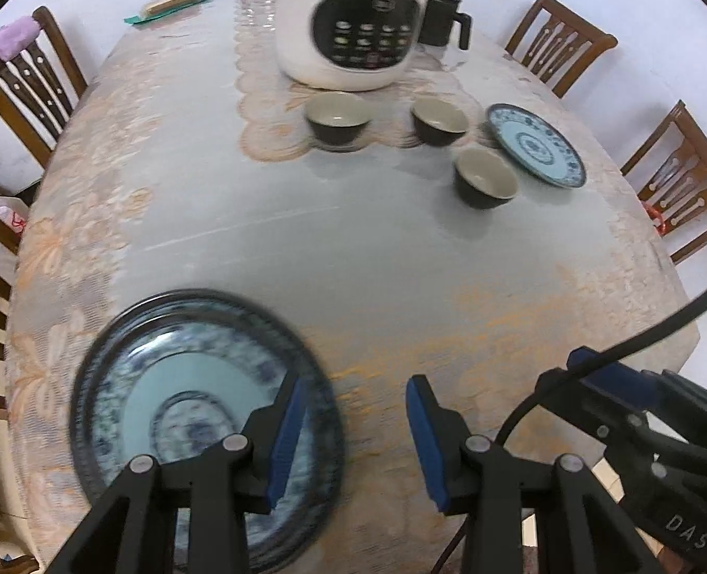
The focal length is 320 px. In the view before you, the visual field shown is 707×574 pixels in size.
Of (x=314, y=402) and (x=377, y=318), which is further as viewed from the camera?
(x=377, y=318)

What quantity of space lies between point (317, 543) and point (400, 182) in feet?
0.894

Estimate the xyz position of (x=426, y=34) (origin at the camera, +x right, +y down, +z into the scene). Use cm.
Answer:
(12.2, -43.1, 41.1)

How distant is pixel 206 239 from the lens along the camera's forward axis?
21.4 centimetres

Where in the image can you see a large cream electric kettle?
(361, 10)

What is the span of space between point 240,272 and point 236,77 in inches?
10.91

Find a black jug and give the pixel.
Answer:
[442,20]

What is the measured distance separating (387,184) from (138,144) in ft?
0.835

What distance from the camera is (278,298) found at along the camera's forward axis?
203mm

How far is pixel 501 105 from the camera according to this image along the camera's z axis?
0.334 meters

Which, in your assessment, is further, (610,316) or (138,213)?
(610,316)

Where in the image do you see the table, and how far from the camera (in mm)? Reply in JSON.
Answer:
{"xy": [367, 257], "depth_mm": 225}

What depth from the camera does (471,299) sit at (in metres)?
0.222

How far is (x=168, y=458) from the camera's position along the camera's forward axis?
0.142 metres

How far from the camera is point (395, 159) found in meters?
0.273

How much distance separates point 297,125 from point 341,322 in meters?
0.199

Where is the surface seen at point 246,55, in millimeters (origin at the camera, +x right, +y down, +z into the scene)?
(-146, -320, 340)

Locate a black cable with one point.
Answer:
[682, 319]

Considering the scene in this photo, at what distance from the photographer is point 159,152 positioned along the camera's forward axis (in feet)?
0.807

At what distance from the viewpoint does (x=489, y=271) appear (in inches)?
9.27

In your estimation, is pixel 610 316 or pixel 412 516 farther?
pixel 610 316

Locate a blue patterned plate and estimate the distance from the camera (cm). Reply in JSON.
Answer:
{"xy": [184, 392], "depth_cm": 16.0}
